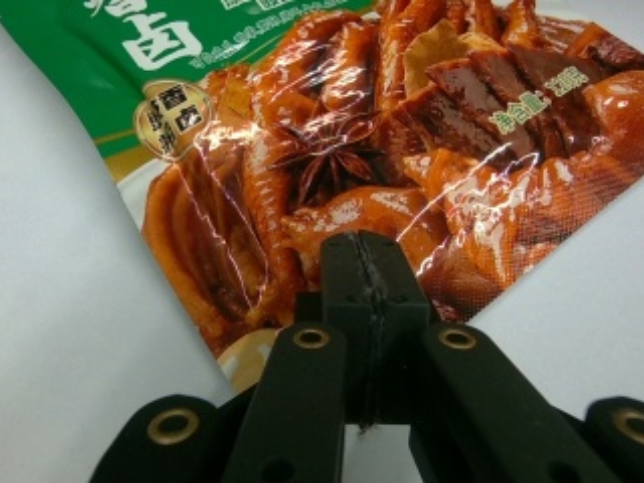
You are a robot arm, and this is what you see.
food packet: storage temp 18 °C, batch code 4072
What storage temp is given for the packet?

The packet's storage temp is given as 18 °C.

Compute the depth of the pouch at 415,141 in camera coordinates. Use a full sentence.

The camera sees the pouch at 415,141 at a depth of 12.4cm.

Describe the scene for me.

A shiny food packet with a green top and a picture of glossy brown braised meat lies on a plain white surface. Chinese text is printed on it, and black gripper jaws with brass-coloured rings at the joints reach in from the bottom of the view.

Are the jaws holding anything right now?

The jaws look closed with nothing visible between them, and they're over the lower part of the food packet, though I can't tell if they're touching it.

How far does pixel 11,290 lie from the point of view of this shot? Tell me briefly.

Pixel 11,290 appears at a camera distance of 11.9cm.

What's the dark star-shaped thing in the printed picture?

star anise

what is distance of pixel 608,361 to the camera
Tell me briefly.

From the viewpoint of this photo, pixel 608,361 is 11.2cm away.

What depth would a depth sensor at the camera report for pixel 383,89? Tell me briefly.

Pixel 383,89 sits 13.1cm from the camera.

